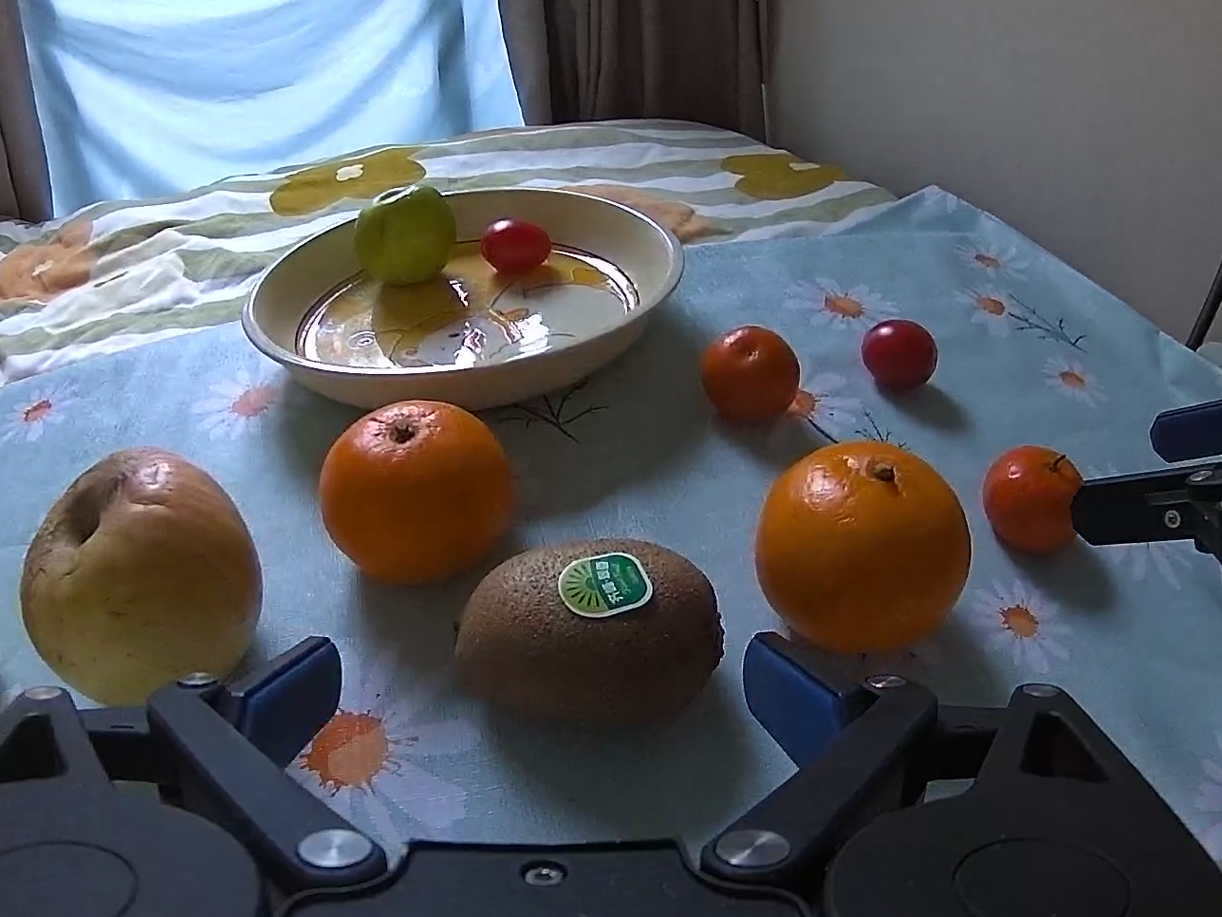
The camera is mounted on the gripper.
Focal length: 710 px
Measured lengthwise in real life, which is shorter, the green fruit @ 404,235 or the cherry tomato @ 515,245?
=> cherry tomato
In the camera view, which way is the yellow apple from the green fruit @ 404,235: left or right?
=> left
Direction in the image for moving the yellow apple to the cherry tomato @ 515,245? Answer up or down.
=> up
